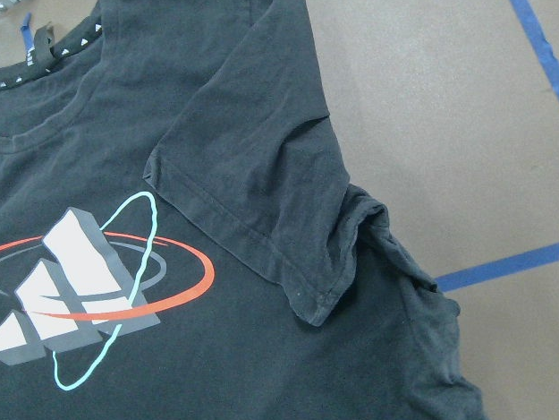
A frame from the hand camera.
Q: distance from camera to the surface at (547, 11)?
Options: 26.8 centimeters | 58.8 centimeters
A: 26.8 centimeters
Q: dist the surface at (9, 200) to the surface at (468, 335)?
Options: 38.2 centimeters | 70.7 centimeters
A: 38.2 centimeters
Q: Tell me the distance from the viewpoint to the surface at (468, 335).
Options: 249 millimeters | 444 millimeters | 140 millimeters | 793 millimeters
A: 249 millimeters
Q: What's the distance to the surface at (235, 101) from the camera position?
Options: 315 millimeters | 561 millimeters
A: 315 millimeters
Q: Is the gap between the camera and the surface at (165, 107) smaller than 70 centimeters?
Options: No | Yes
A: Yes
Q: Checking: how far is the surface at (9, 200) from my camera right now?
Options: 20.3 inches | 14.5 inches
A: 14.5 inches
